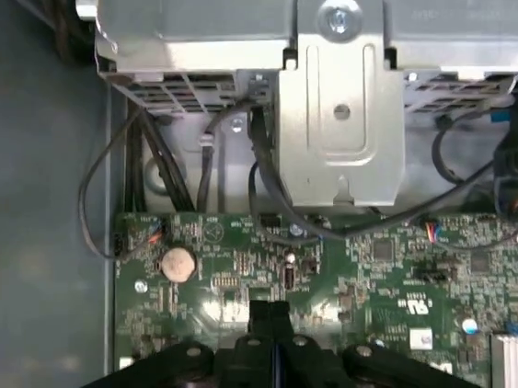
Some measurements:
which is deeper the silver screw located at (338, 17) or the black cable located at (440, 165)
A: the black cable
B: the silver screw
A
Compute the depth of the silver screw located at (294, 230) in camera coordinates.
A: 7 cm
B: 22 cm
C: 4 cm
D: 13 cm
B
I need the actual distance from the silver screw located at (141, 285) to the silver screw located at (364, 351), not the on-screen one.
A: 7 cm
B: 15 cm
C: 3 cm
B
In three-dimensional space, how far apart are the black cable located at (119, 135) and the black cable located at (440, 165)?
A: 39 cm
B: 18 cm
B
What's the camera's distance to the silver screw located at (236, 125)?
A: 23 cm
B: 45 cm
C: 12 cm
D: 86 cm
A
